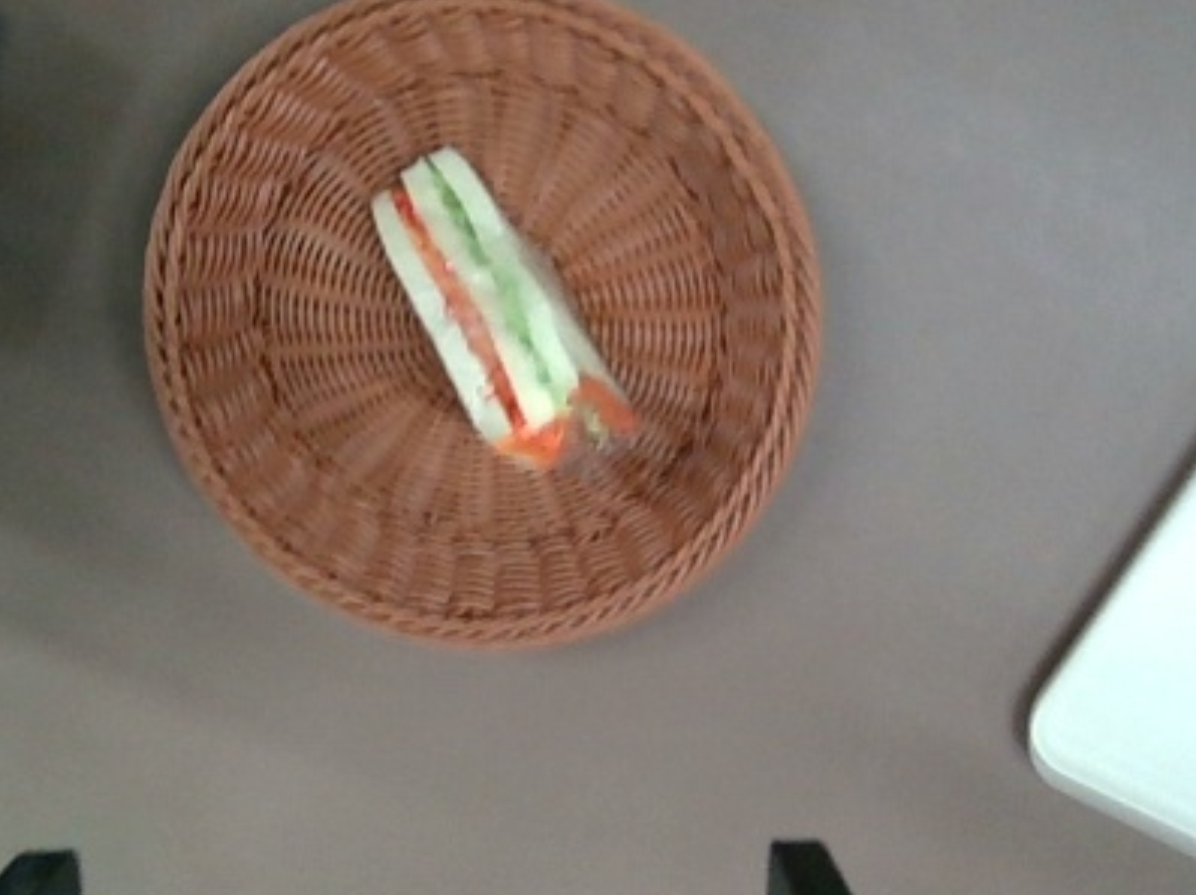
- Tell me the width of the sandwich at pixel <495, 308> in the real world. Use inches. Number only.
= 2.0
- Identify the one closer to the camera: the sandwich at pixel <495, 308> or the basket at pixel <293, 459>.
= sandwich
